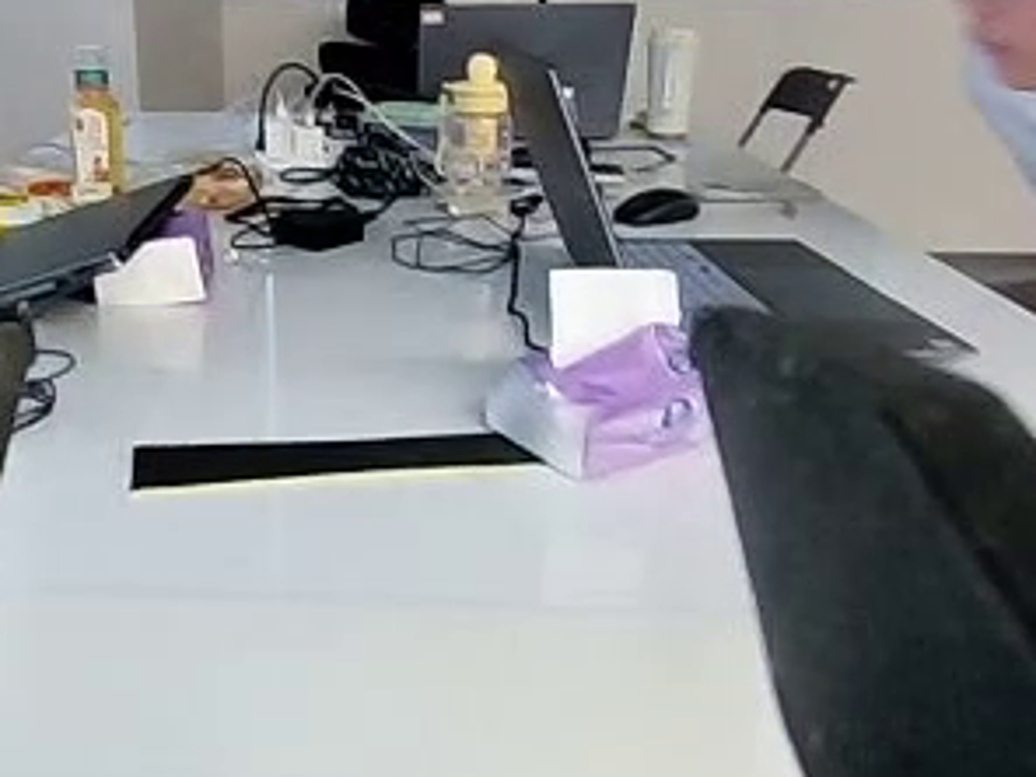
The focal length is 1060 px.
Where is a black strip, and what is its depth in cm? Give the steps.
Location: (337, 460)
Edge pixels: (130, 469), (529, 452)
Size in the image = sqrt((529 - 130)**2 + (469 - 452)**2) = 399 px
Actual size ~ 23.9 cm
Depth = focal length * actual size / size in the image = 1060 * 23.9 / 399 = 63.5 cm
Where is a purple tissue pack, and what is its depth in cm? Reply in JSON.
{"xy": [589, 404], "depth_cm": 61.9}
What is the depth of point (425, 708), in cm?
42.4
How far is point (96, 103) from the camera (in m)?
1.256
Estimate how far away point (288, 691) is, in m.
0.437
